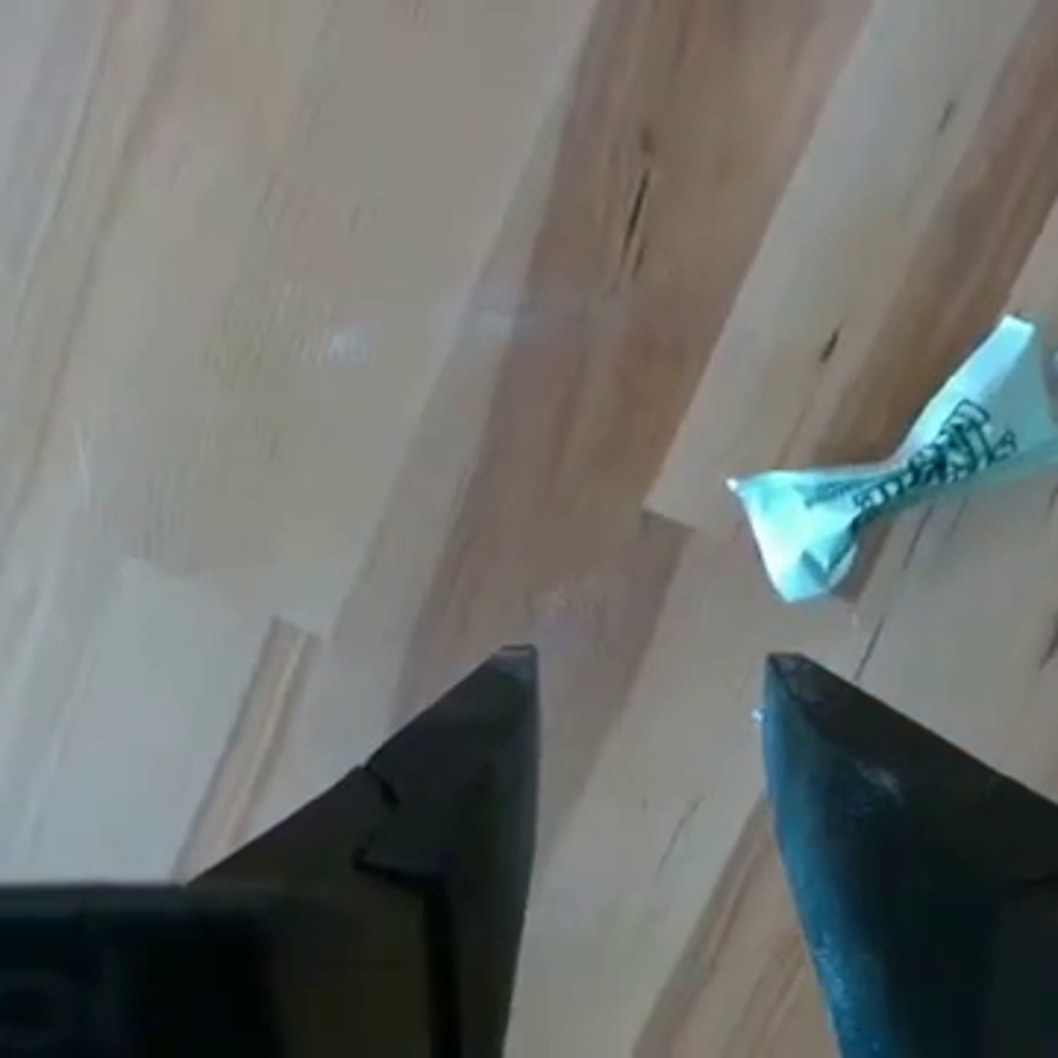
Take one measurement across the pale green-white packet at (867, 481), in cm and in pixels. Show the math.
Physical span ≈ 5.6 cm
Opposite edges: (757, 544), (1044, 382)
Apparent span = √((1044 - 757)² + (544 - 382)²) = 330 px
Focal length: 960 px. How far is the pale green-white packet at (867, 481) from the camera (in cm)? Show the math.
Distance from the camera = focal length · physical span / apparent span = 960 · 5.6 / 330 = 16.3 cm
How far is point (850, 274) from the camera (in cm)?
16.8
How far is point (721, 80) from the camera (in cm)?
16.4
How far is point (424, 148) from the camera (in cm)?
16.8
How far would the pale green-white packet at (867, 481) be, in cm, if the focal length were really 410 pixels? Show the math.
Distance from the camera = focal length · physical span / apparent span = 410 · 5.6 / 330 = 7.0 cm
